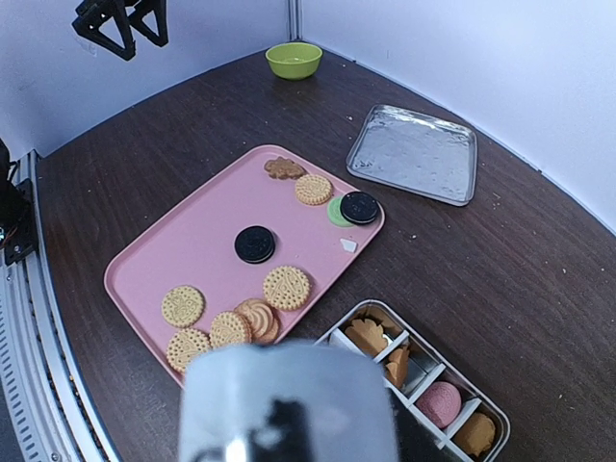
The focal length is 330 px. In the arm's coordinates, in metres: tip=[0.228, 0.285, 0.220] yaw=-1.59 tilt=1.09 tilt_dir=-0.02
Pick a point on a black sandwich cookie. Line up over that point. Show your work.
Black sandwich cookie: pixel (256, 243)
Where the gripper would land: (319, 433)
Offset right in the image ≈ -0.068 m
Offset up in the image ≈ 0.200 m
Image right, in the arm's axes = (cos(yaw), sin(yaw)) = (cos(-1.59), sin(-1.59)) = (-0.019, -1.000)
Image up, in the arm's axes = (-sin(yaw), cos(yaw)) = (1.000, -0.019)
Move = offset right × image right + offset up × image up = -0.068 × (-0.019, -1.000) + 0.200 × (1.000, -0.019) = (0.201, 0.064) m
Target = tip + move = (0.228, 0.285) + (0.201, 0.064) = (0.429, 0.349) m
Distance to move = √(0.201² + 0.064²) = 0.211 m
Lined up to begin with (within 0.02 m)? 0.211 ≥ 0.02, so no
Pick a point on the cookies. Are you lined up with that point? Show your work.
Cookies: pixel (287, 287)
Where the gripper would land: (319, 433)
Offset right in the image ≈ -0.030 m
Offset up in the image ≈ 0.141 m
Image right, in the arm's axes = (cos(yaw), sin(yaw)) = (cos(-1.59), sin(-1.59)) = (-0.019, -1.000)
Image up, in the arm's axes = (-sin(yaw), cos(yaw)) = (1.000, -0.019)
Move = offset right × image right + offset up × image up = -0.030 × (-0.019, -1.000) + 0.141 × (1.000, -0.019) = (0.142, 0.027) m
Target = tip + move = (0.228, 0.285) + (0.142, 0.027) = (0.370, 0.312) m
Distance to move = √(0.142² + 0.027²) = 0.145 m
Lined up (within 0.02 m)? 0.145 ≥ 0.02, so no
